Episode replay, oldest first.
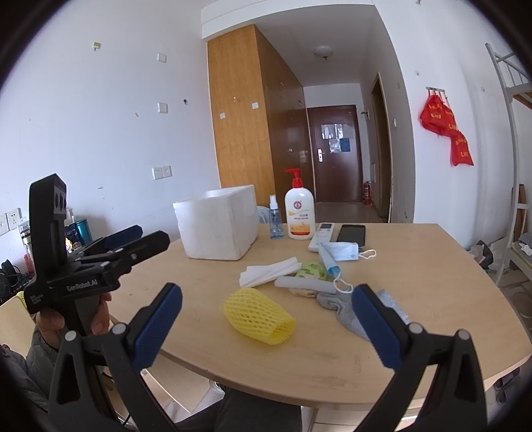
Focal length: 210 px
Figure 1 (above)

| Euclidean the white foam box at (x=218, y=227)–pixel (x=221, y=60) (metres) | 2.1 |
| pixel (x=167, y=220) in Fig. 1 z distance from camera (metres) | 1.4 |
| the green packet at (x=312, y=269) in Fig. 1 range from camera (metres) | 0.4 |
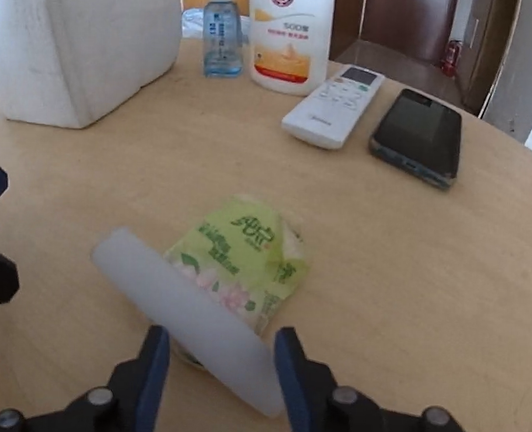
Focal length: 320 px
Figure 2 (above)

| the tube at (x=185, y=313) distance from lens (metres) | 0.1 |
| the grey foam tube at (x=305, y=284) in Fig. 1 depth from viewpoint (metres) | 0.3 |
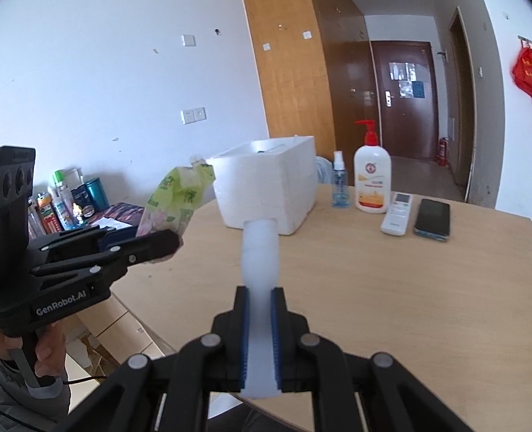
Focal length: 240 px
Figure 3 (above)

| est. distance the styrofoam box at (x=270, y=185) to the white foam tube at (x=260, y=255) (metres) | 0.3 |
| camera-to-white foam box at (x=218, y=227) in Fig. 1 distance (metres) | 0.5 |
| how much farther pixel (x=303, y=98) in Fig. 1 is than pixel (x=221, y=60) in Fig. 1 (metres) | 1.9 |
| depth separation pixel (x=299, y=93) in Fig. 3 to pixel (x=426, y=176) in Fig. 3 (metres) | 1.0 |
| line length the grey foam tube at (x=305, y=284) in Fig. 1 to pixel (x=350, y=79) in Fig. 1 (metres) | 4.2 |
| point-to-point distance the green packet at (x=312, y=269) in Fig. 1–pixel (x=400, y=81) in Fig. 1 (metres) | 1.8 |
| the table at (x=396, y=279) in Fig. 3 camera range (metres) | 0.3 |
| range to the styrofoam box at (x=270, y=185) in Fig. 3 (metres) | 0.4 |
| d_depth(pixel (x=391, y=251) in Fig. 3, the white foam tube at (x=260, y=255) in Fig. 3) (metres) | 0.2 |
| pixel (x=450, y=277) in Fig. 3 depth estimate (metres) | 0.3 |
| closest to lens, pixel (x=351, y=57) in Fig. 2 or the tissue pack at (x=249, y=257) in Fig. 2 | tissue pack at (x=249, y=257) in Fig. 2 |
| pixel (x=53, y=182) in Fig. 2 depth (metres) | 0.2 |
